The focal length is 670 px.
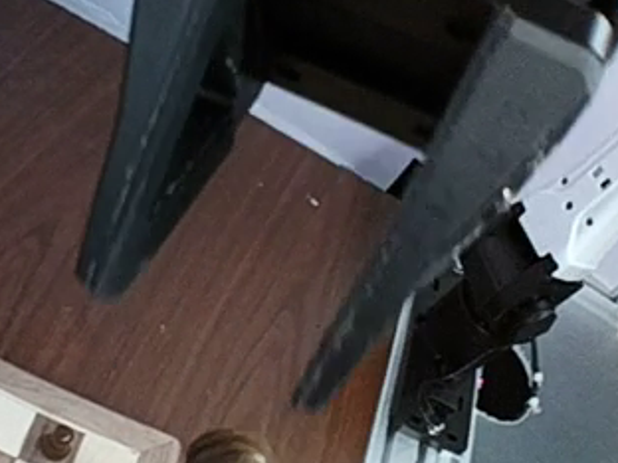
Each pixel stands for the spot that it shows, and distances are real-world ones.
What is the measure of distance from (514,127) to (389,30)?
3.3cm

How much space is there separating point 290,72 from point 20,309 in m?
0.314

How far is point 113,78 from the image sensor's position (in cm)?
58.0

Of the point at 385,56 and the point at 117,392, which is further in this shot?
the point at 117,392

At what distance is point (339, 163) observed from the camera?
2.153ft

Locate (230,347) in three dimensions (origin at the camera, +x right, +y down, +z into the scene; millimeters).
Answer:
(-54, 82, 466)

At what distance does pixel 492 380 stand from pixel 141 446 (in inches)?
12.63

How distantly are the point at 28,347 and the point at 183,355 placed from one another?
0.343ft

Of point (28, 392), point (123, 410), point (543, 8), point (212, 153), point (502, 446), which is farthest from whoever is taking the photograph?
point (502, 446)

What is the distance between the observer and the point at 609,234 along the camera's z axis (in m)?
0.415

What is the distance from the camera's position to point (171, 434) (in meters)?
0.403

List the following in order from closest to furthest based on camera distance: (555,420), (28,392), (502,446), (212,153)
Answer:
(212,153) < (28,392) < (502,446) < (555,420)

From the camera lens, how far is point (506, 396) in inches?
21.81

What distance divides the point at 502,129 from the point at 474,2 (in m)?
0.023

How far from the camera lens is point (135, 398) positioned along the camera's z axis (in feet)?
1.336

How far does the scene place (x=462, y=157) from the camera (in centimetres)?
10.9

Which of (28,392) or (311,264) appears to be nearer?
(28,392)

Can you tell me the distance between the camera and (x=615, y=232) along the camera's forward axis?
1.357ft

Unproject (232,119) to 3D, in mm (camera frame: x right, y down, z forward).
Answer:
(-18, -27, 159)

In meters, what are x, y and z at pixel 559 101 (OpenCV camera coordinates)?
(0.043, -0.021, 0.107)

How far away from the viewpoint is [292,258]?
0.548 m

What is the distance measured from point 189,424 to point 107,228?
0.323 meters

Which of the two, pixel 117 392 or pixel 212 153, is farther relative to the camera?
pixel 117 392
